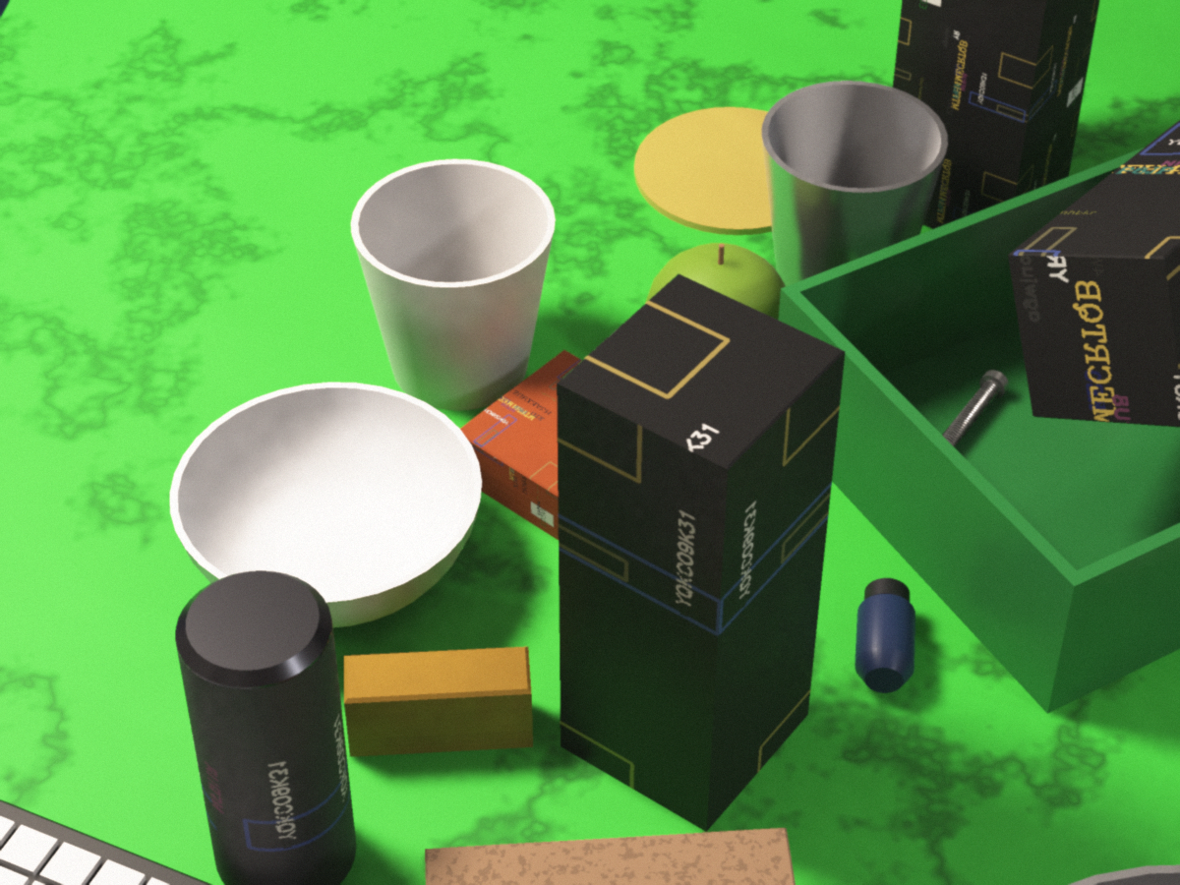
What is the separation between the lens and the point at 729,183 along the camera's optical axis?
1189 mm

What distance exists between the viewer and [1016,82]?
1.09 meters

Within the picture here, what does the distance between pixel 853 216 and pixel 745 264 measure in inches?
2.06

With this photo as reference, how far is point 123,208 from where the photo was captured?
1.18 m

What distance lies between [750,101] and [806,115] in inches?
5.51

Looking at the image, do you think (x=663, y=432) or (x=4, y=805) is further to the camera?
(x=4, y=805)

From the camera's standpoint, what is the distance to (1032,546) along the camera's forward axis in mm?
913

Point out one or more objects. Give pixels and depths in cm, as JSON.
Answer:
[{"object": "can", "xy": [267, 730], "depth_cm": 80.4}, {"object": "cup", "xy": [848, 154], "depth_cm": 112.6}]

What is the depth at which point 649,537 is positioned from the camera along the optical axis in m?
0.82

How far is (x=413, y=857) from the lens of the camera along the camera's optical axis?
2.944 feet

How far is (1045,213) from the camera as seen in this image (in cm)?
107.6

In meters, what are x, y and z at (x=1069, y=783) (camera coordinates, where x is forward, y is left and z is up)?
(0.924, -0.186, -0.132)

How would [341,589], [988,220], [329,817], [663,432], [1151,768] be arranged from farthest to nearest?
1. [988,220]
2. [341,589]
3. [1151,768]
4. [329,817]
5. [663,432]

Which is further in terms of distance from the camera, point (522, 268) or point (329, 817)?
point (522, 268)

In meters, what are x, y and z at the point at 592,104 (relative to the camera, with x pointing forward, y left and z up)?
(1.243, -0.001, 0.176)

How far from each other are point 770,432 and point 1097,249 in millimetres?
216

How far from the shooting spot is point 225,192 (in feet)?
3.90

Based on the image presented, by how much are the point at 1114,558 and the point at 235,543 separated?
1.186ft
